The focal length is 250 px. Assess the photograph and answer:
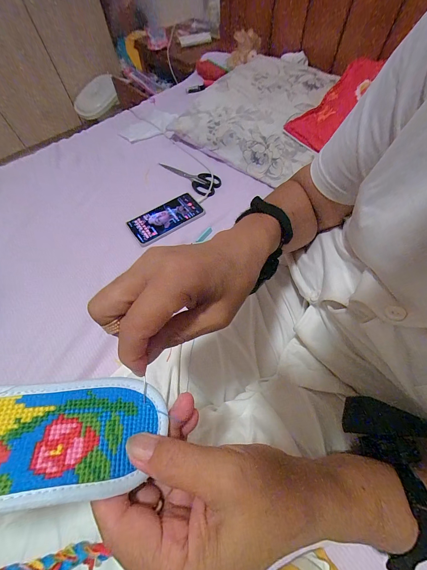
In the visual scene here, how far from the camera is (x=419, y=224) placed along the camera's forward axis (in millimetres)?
194

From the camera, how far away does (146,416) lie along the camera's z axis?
6.03 inches

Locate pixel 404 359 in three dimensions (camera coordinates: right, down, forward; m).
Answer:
(0.166, 0.065, 0.214)

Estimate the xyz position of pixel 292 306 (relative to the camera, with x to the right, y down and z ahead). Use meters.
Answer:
(0.113, 0.031, 0.350)

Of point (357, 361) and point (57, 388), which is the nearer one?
point (57, 388)

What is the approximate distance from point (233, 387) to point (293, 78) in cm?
81.3

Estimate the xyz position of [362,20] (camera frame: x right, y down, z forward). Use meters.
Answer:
(0.390, -0.691, 0.641)

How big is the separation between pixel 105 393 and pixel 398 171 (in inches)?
10.76

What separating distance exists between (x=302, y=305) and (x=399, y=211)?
172 millimetres

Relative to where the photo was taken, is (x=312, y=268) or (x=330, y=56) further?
(x=330, y=56)

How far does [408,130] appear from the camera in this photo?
186 mm

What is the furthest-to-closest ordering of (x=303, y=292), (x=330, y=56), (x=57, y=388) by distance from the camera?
(x=330, y=56) → (x=303, y=292) → (x=57, y=388)

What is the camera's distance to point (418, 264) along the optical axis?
19.8 centimetres

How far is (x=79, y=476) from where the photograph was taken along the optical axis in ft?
0.402

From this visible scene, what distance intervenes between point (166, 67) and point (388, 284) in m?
1.549

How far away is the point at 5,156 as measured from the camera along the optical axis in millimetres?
1553

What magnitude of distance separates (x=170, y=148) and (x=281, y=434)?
2.354ft

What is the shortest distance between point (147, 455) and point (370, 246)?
24.3 centimetres

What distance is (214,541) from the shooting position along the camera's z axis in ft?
0.382

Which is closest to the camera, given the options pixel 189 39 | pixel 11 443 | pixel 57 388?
pixel 11 443

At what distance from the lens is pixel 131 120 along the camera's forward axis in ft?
2.505

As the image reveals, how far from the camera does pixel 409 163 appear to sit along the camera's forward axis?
192mm

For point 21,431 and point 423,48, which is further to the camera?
point 423,48
